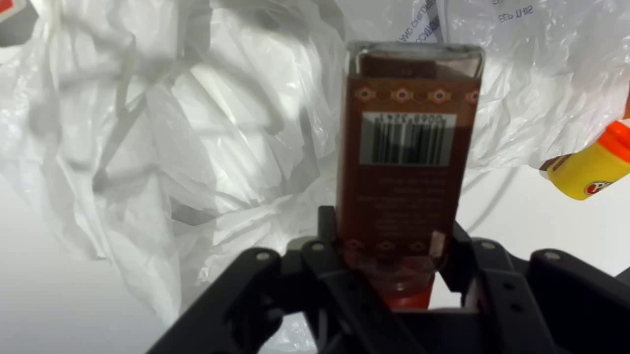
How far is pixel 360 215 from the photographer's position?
0.12 meters

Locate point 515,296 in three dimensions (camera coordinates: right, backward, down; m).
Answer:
(0.051, -0.093, 0.030)

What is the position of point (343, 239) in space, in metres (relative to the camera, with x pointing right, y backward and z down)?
(0.010, -0.130, 0.022)

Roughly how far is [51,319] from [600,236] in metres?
0.61

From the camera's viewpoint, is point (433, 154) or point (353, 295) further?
point (433, 154)

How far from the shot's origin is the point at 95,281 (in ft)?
1.19

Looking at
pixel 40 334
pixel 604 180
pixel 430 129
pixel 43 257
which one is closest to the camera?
pixel 430 129

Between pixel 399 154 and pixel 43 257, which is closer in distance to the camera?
pixel 399 154

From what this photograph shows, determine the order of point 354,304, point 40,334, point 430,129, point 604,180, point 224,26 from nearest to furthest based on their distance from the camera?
point 354,304, point 430,129, point 224,26, point 604,180, point 40,334

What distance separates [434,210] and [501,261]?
0.085ft

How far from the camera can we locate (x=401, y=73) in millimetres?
106

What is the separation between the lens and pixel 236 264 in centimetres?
11.4

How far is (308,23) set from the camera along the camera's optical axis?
0.709 ft

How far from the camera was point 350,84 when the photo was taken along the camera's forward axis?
10.8 cm

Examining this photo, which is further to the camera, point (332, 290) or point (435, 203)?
point (435, 203)

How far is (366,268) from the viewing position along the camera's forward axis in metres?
0.13

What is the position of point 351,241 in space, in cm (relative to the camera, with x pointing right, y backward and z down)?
(1.2, -12.9, 2.2)

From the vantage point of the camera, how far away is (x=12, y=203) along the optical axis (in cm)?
28.9

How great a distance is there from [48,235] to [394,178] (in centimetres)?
33.0

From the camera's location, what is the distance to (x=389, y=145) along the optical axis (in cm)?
11.4

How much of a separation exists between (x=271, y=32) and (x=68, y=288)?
0.34m

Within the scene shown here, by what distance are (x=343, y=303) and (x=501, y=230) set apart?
1.095 ft
